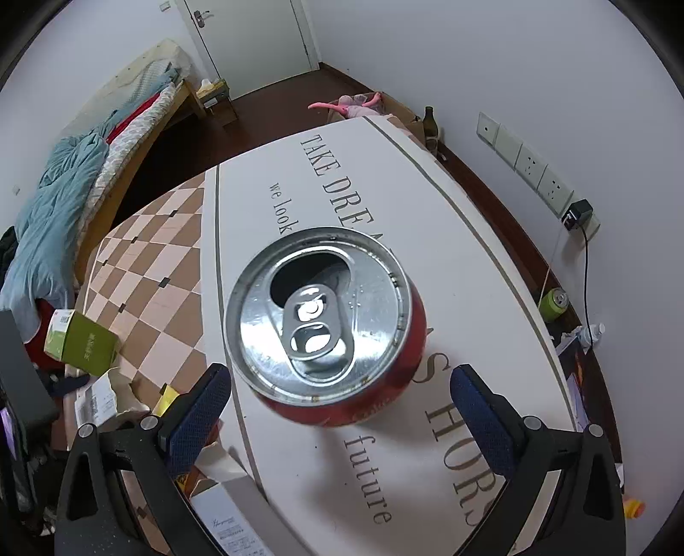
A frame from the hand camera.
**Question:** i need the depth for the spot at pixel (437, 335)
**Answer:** About 17.2 cm from the camera.

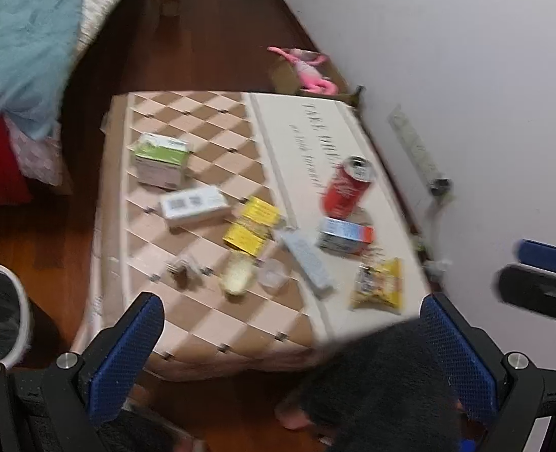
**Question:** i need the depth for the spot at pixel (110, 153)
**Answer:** About 52.8 cm from the camera.

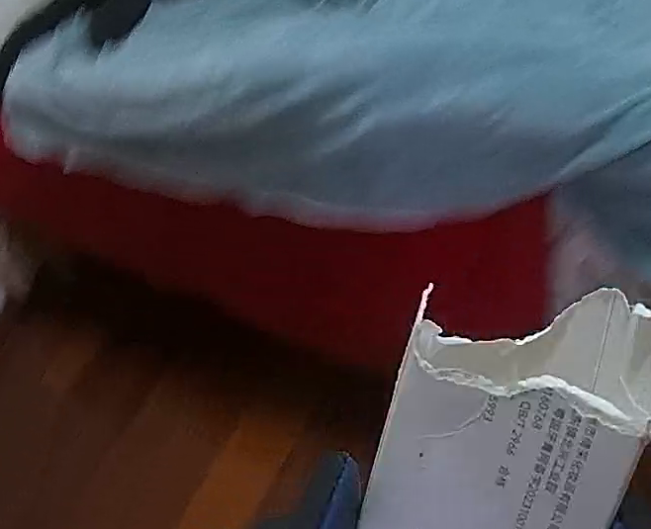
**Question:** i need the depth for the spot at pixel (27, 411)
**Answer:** About 123.6 cm from the camera.

